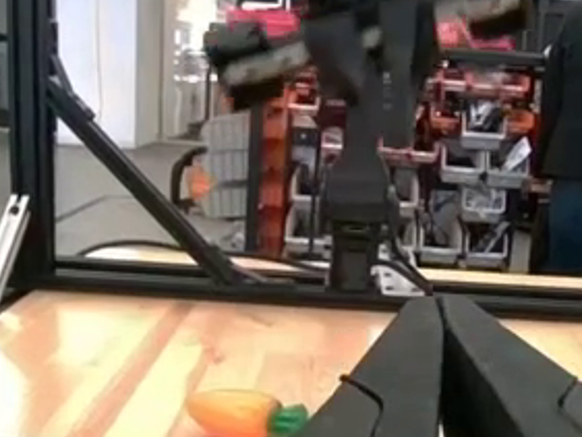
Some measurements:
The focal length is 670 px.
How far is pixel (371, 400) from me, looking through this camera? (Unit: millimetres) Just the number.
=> 69
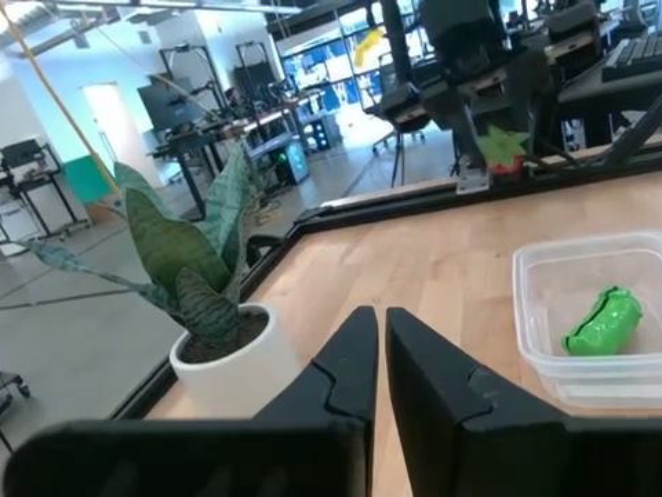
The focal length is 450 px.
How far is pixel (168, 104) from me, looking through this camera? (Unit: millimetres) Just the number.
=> 4604
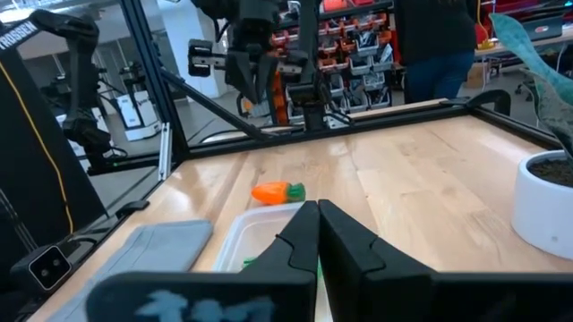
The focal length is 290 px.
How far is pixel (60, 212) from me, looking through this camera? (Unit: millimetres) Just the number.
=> 2044
